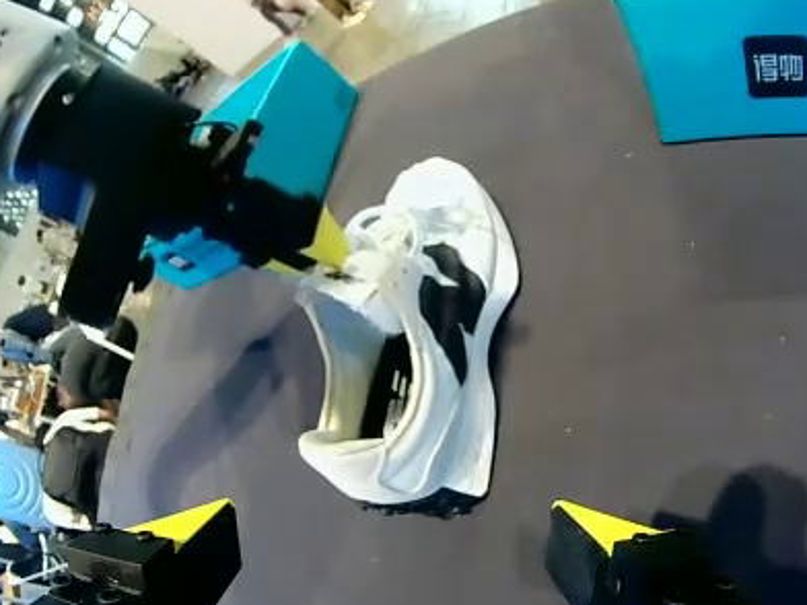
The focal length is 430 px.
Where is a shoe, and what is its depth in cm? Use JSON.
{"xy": [404, 324], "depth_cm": 26.8}
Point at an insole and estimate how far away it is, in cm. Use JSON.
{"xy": [392, 381], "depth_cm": 30.7}
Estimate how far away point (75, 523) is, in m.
1.266
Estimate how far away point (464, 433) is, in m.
0.270
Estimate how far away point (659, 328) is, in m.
0.242
